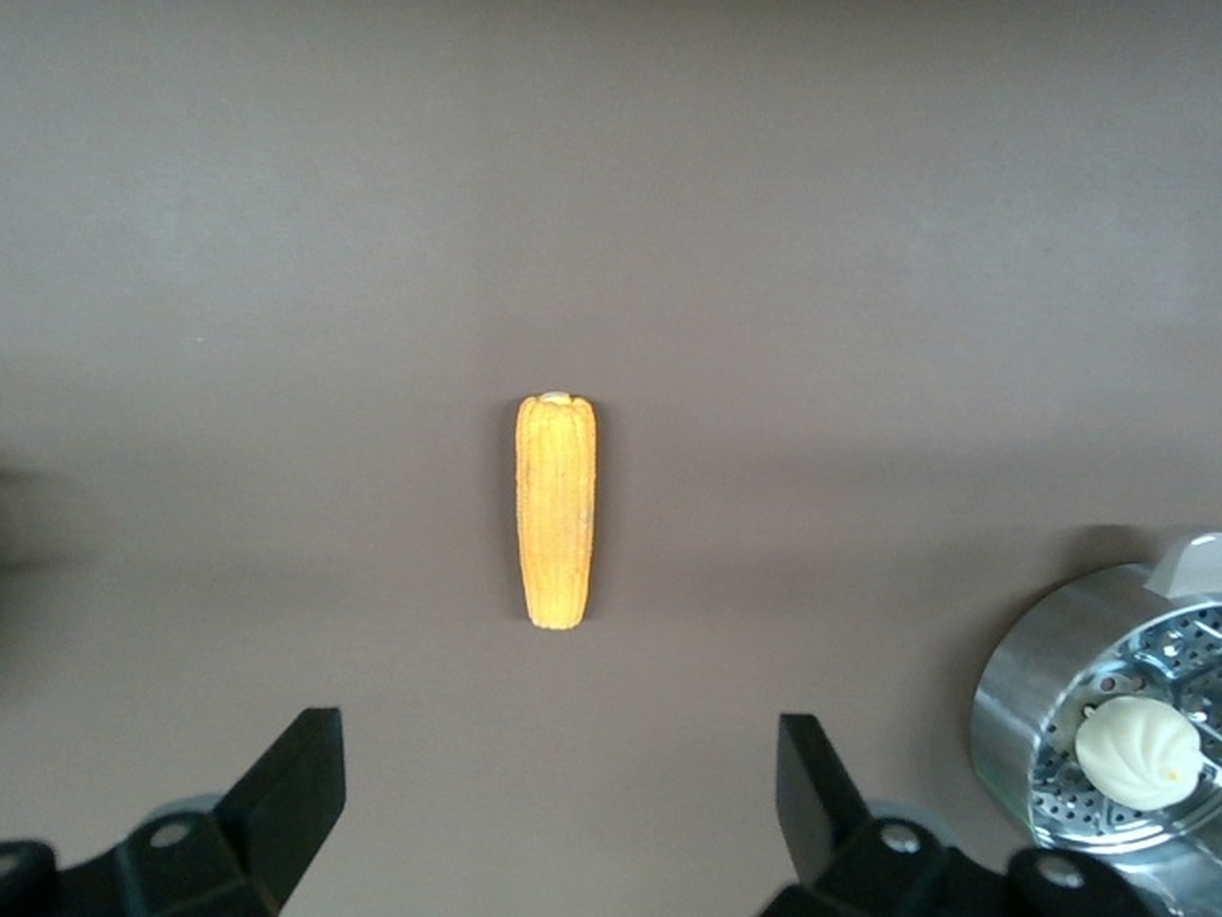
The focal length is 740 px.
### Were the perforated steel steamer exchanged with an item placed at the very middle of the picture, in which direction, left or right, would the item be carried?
right

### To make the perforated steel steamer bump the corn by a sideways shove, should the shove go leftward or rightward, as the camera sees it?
leftward

